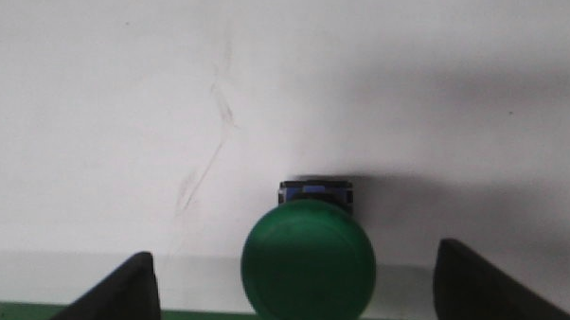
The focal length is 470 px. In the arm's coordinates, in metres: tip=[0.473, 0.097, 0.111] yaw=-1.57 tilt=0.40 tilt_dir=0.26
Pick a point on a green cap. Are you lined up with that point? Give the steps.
Green cap: at (310, 265)
Where the gripper would land: (308, 267)
Error right in the picture: about 0.000 m
Error up in the picture: about 0.001 m
Picture right, in the arm's axes = (cos(yaw), sin(yaw)) = (cos(-1.57), sin(-1.57)) = (0.001, -1.000)
Picture up, in the arm's axes = (-sin(yaw), cos(yaw)) = (1.000, 0.001)
Move = error right * picture right + error up * picture up = 0.000 * (0.001, -1.000) + 0.001 * (1.000, 0.001) = (0.001, 0.000) m
Goal = tip + move = (0.473, 0.097) + (0.001, 0.000) = (0.474, 0.097) m
Length of the move = sqrt(0.001^2 + 0.000^2) = 0.001 m
Lined up (within 0.02 m)? 0.001 < 0.02, so yes
